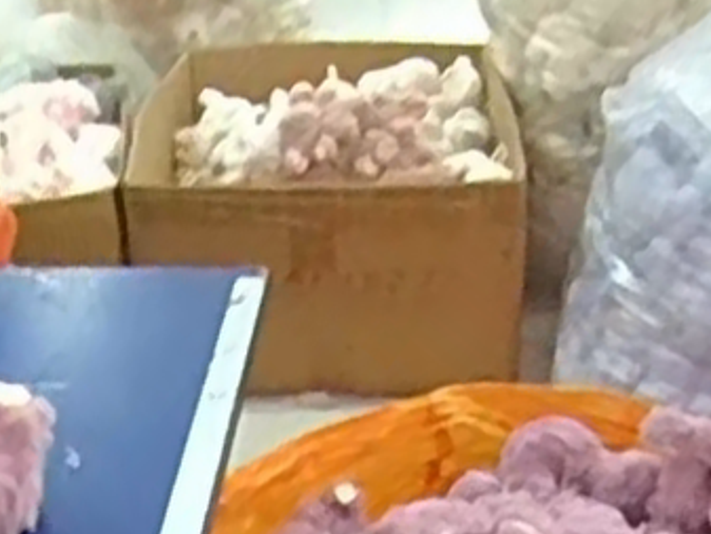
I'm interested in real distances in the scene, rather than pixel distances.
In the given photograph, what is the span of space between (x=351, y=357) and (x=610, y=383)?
315 mm

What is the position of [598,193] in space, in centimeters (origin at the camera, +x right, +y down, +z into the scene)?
(27.1, -8.2, 163.2)

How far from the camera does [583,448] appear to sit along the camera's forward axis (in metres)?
1.37

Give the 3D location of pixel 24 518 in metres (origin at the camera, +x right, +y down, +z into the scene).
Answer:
(-0.154, 0.117, 0.655)

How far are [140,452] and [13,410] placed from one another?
13.2 cm

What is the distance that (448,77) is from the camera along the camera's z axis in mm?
1984

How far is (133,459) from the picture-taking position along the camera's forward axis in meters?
0.78

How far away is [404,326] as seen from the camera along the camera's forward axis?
5.630 ft

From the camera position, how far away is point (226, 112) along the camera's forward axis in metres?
1.98

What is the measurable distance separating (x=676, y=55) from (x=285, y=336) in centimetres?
53.7

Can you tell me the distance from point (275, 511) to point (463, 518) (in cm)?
19.6

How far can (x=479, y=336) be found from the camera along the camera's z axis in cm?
175.0

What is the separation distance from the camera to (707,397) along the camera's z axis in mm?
1530

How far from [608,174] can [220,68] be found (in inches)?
25.18

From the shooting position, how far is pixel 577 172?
1.88 m

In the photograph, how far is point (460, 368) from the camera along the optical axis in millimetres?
1770

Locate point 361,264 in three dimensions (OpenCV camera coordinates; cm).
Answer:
(0.7, -0.2, 166.6)
